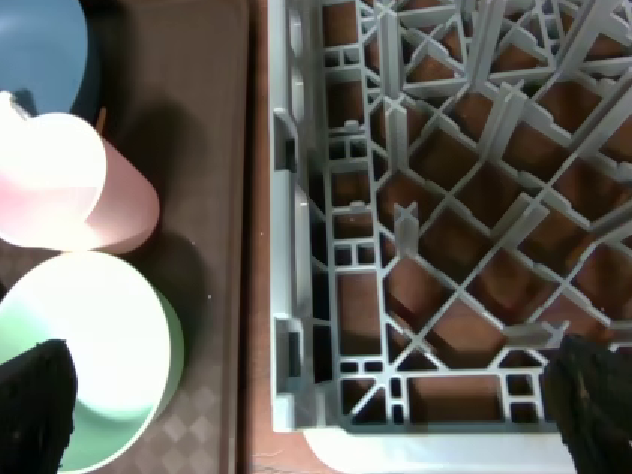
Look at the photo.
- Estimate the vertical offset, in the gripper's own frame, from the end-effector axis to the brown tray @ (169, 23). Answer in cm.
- 4.1cm up
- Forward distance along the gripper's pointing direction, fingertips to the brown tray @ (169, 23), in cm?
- 33.4cm
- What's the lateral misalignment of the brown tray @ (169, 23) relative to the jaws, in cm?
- 10.8cm left
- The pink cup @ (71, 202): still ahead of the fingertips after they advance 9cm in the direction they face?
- Yes
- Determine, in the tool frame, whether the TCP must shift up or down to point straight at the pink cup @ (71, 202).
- Down
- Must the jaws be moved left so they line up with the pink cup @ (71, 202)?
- Yes
